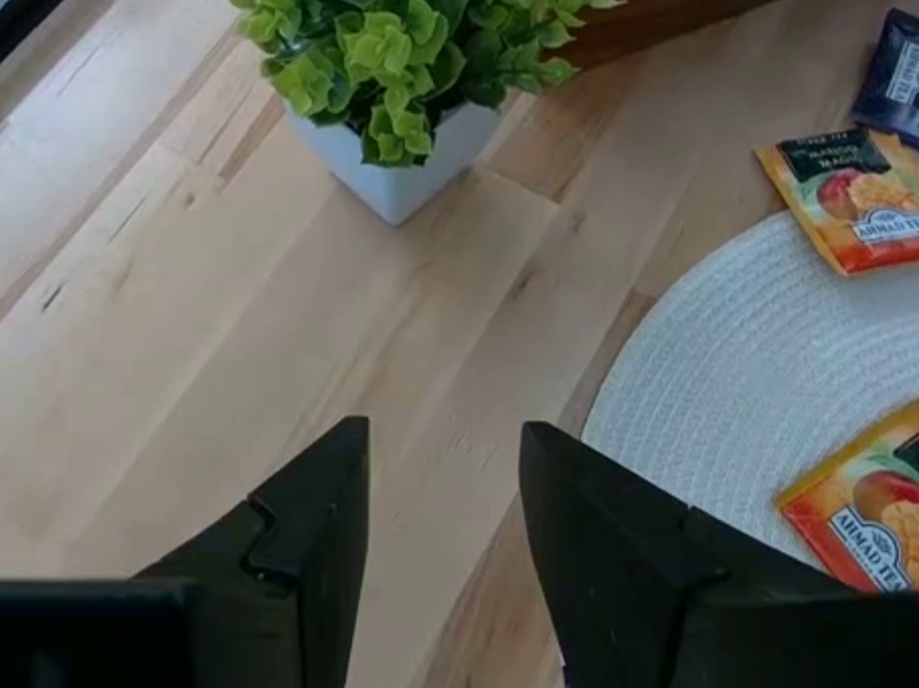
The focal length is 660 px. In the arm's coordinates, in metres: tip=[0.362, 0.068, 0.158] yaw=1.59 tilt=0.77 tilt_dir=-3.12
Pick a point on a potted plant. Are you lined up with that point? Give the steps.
Potted plant: at (399, 47)
Going straight down, the gripper lands at: (427, 551)
Error right in the picture ≈ -0.009 m
Error up in the picture ≈ 0.106 m
Picture right, in the arm's axes = (cos(yaw), sin(yaw)) = (cos(1.59), sin(1.59)) = (-0.019, 1.000)
Picture up, in the arm's axes = (-sin(yaw), cos(yaw)) = (-1.000, -0.019)
Move = error right × picture right + error up × picture up = -0.009 × (-0.019, 1.000) + 0.106 × (-1.000, -0.019) = (-0.106, -0.011) m
New position = tip + move = (0.362, 0.068) + (-0.106, -0.011) = (0.256, 0.057) m
Length of the move = √((-0.106)² + (-0.011)²) = 0.107 m
Lined up (within 0.02 m)? 0.107 ≥ 0.02, so no
